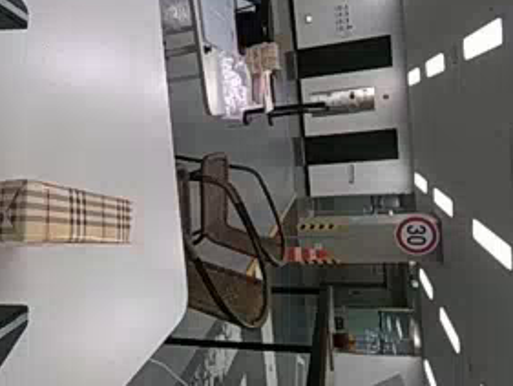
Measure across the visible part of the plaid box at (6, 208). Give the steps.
True size ≈ 3.0 cm
Endpoints: (6, 180), (7, 242)
Size in pixels = √((7 - 6)² + (242 - 180)²) = 62 px
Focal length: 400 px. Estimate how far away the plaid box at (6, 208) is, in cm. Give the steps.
Distance from the camera = focal length × true size / size in pixels = 400 × 3.0 / 62 = 19.4 cm
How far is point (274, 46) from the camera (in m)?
1.62
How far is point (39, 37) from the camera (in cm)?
36.7
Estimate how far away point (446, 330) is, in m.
7.04
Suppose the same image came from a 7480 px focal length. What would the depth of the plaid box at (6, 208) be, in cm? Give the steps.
Distance from the camera = focal length × true size / size in pixels = 7480 × 3.0 / 62 = 361.9 cm
